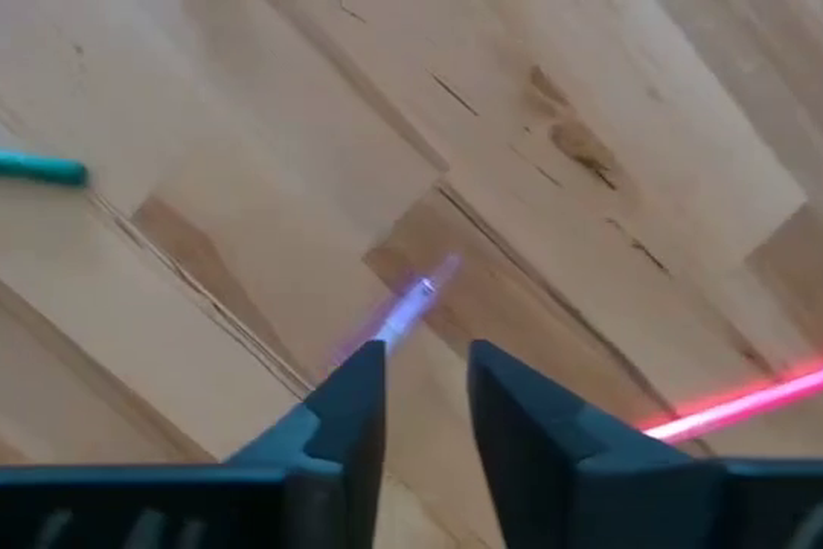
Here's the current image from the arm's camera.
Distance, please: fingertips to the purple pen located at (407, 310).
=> 6.5 cm
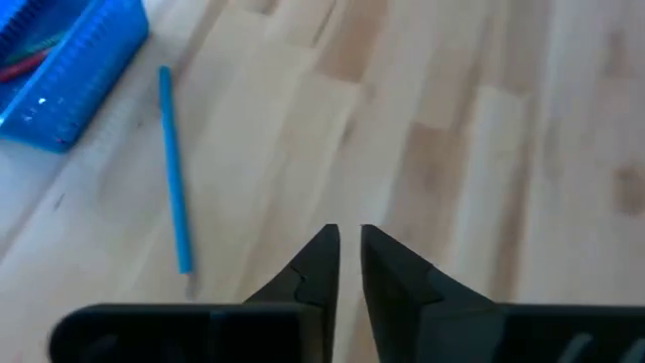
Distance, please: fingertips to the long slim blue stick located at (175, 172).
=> 16.7 cm
